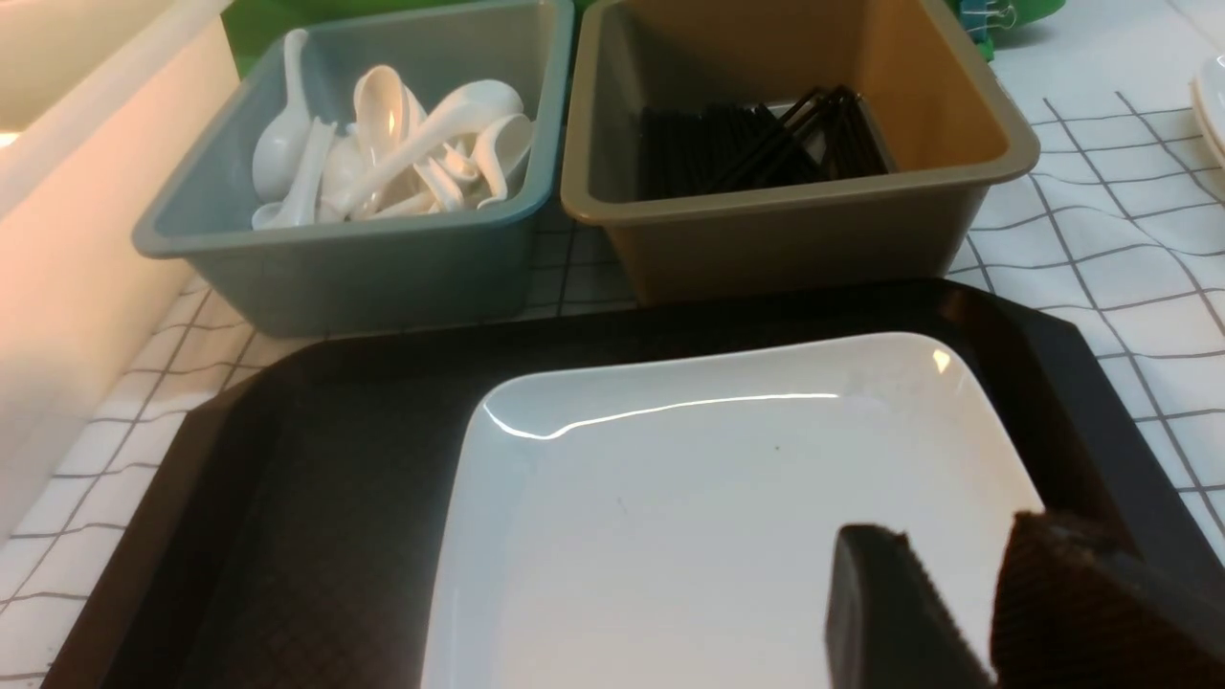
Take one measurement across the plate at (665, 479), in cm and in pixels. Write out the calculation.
Real span ~ 25.6 cm
Edge pixels: (440, 558), (1034, 488)
Span in pixels = sqrt((1034 - 440)**2 + (558 - 488)**2) = 598 px
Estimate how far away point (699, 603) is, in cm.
36.4
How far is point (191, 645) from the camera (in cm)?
38.3
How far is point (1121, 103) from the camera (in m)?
0.63
